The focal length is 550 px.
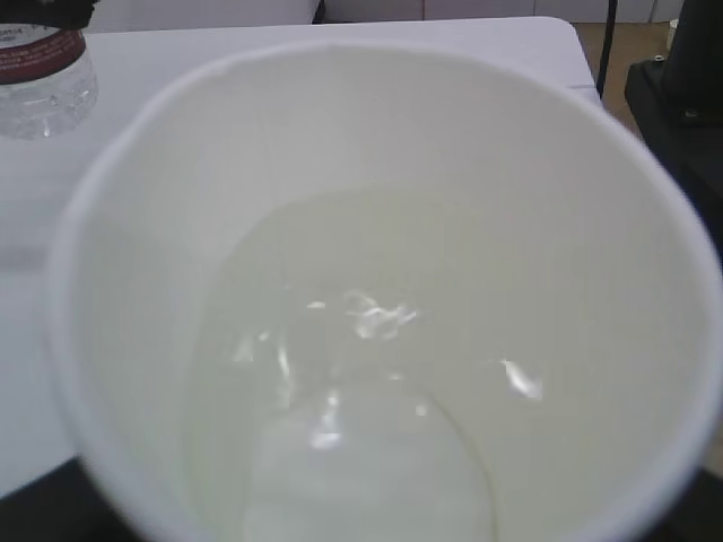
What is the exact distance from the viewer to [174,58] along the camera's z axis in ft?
1.670

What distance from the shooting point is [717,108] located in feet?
1.140

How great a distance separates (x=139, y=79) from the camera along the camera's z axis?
1.594 feet

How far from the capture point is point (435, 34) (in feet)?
1.652

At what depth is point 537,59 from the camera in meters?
0.455

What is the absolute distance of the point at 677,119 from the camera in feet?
1.164

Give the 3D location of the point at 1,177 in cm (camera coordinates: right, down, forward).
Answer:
(-25.7, -5.3, 40.0)

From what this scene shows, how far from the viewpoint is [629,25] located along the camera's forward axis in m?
1.715

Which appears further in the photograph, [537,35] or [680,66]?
[537,35]

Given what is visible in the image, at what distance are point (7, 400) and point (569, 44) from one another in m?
0.464

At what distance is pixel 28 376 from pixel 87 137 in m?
0.217

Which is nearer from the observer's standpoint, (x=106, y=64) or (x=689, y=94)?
(x=689, y=94)

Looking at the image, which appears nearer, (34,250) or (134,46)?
(34,250)

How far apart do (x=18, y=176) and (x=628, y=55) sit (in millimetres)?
1648

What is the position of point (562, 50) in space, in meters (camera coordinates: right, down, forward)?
(0.165, -0.167, 0.461)

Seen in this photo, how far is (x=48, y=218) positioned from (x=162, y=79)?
0.176m

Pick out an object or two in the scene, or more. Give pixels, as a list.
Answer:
- water (362,374)
- bottle (40,73)
- cup (565,169)

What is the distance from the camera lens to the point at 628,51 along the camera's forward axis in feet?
5.308
